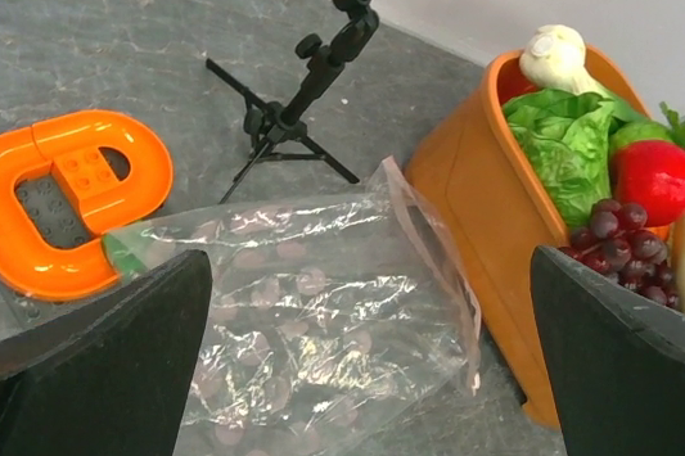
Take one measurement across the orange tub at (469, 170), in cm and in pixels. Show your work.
True size ≈ 33.4 cm
Opposite edges: (462, 103), (539, 423)
Size in the image = √((539 − 462)² + (423 − 103)²) = 329 px
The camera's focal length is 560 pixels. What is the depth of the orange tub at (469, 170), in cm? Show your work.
Distance = focal length × true size / size in the image = 560 × 33.4 / 329 = 56.9 cm
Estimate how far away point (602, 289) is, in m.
0.110
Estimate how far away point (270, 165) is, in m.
0.526
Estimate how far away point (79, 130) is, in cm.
41.0
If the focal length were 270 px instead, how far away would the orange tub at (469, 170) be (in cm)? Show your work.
Distance = focal length × true size / size in the image = 270 × 33.4 / 329 = 27.4 cm
